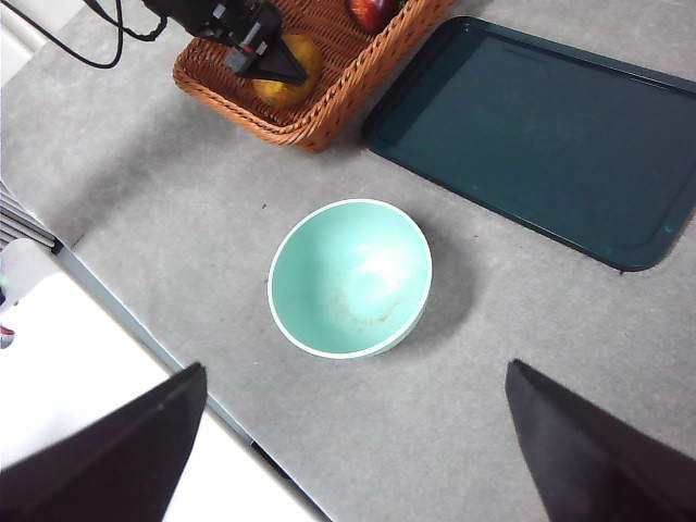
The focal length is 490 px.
Can you confirm the jaws are lined up with the bowl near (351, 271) to within 3.6 centimetres? Return a boolean. Answer: False
Distance of the bowl from the lens? No need to be exact. Write numbers in words. Answer: Forty centimetres.
